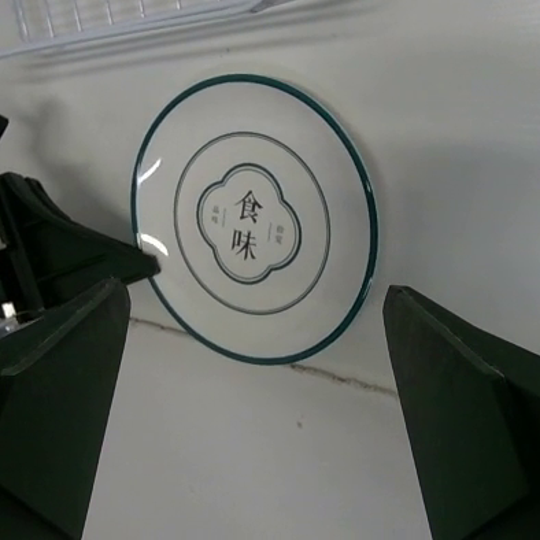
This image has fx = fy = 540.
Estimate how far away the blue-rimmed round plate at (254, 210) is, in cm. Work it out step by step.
Physical size ≈ 18.9 cm
Opposite edges: (210, 80), (303, 358)
Size in the image = √((303 − 210)² + (358 − 80)²) = 293 px
Depth = focal length × physical size / size in the image = 540 × 18.9 / 293 = 34.8 cm
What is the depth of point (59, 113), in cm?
43.0
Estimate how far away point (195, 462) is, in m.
0.447
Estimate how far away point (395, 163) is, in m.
0.287
